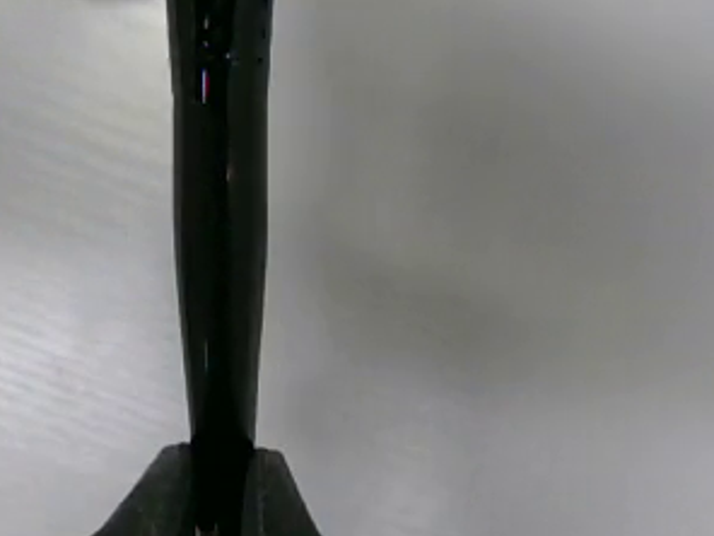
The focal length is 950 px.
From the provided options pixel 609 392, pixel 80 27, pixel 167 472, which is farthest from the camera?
pixel 609 392

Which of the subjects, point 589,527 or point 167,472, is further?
point 589,527

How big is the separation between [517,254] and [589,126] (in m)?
0.03

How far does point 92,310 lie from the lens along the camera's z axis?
0.19 metres

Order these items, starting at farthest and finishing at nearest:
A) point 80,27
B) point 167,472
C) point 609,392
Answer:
point 609,392
point 80,27
point 167,472

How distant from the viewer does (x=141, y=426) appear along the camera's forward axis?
19.9 centimetres

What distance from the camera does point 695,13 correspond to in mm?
186

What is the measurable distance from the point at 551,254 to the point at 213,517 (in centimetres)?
10.3

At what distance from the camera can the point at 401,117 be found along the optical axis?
7.37 inches

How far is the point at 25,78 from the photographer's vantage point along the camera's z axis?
180 millimetres

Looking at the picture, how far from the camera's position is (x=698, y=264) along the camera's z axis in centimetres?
19.9

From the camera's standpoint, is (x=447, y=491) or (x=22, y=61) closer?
(x=22, y=61)

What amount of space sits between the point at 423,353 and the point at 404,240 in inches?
0.97

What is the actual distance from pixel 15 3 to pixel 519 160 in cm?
10.1

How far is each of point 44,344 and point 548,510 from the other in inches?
4.54

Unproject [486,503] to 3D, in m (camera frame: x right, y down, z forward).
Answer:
(0.028, 0.052, 0.209)

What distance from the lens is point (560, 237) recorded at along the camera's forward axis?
0.20 metres

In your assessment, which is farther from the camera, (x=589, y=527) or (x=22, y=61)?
(x=589, y=527)

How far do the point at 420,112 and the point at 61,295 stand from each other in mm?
81

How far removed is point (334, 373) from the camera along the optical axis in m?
0.20

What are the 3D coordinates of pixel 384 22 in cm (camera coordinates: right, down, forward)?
(0.5, -4.5, 18.3)

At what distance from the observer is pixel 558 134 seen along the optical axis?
0.19 metres

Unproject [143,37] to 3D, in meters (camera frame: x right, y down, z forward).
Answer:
(-0.041, -0.043, 0.180)
